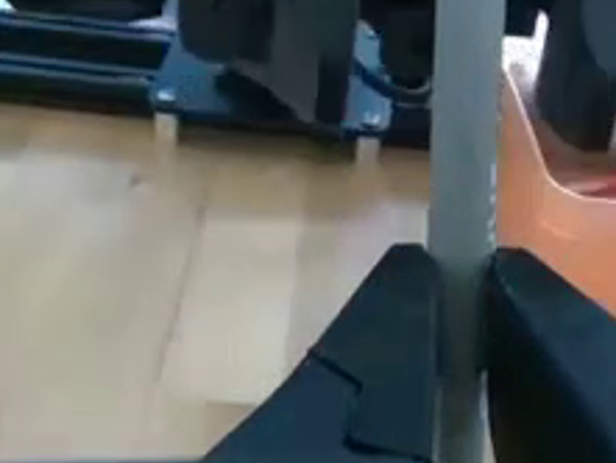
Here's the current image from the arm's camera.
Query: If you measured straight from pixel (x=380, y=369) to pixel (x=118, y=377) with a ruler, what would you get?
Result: approx. 29.2 cm
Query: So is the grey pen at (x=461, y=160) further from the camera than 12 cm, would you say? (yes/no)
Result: no
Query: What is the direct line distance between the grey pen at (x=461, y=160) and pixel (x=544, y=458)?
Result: approx. 3.4 cm
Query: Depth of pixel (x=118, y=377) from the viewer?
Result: approx. 35.4 cm
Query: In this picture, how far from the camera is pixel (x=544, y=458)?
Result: approx. 7.7 cm
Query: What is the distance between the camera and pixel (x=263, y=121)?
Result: approx. 47.1 cm
